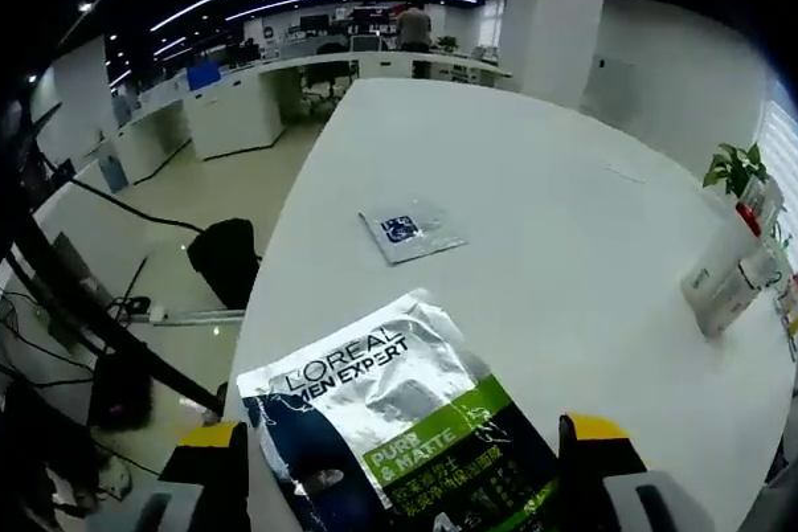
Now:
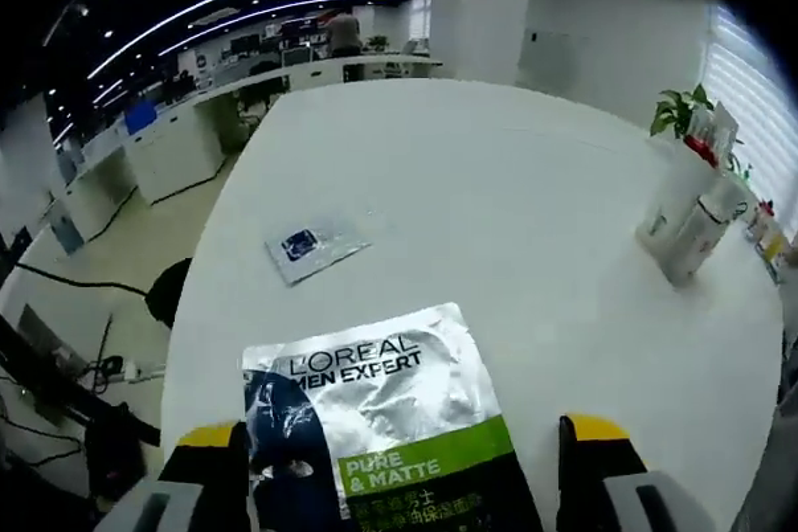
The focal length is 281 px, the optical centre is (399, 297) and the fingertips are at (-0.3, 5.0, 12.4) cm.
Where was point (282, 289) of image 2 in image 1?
[383, 266]
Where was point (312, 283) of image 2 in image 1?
[413, 268]
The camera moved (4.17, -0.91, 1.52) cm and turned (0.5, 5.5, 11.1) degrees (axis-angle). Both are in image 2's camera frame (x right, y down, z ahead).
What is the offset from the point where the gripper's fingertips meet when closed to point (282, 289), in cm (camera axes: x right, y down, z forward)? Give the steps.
Match in image 1: (383, 266)
Lens distortion: too large to triangulate
Depth ~ 16.6 cm
Right of the camera ~ -7.4 cm
Down from the camera ~ -0.5 cm
From the fingertips = (right, down, depth) - fingertips = (-7.4, -0.5, 16.6) - (-0.3, 5.0, 12.4) = (-7.1, -5.5, 4.2) cm
Between the fingers? no
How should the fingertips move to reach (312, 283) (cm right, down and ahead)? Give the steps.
Match in image 1: (413, 268)
Lens distortion: small
Corrected for the turn = (413, 268) rotated by (-0.5, -5.5, -11.1) degrees = (381, 271)
Parallax in x = 381 - 312 = 69 px
Pixels from centre = 381 - 399 = -18 px
Depth = (focal length * move right - pixels from centre * move ahead) / parallax = (281 * 4.17 - (-18) * 1.52) / 69 = (1171.77 - (-27.36)) / 69 = 1199.13 / 69 = 17.4 cm
Right of the camera ~ -5.6 cm
Down from the camera ~ -0.9 cm
From the fingertips = (right, down, depth) - fingertips = (-5.6, -0.9, 17.4) - (-0.3, 5.0, 12.4) = (-5.3, -5.9, 5.0) cm
Between the fingers? no
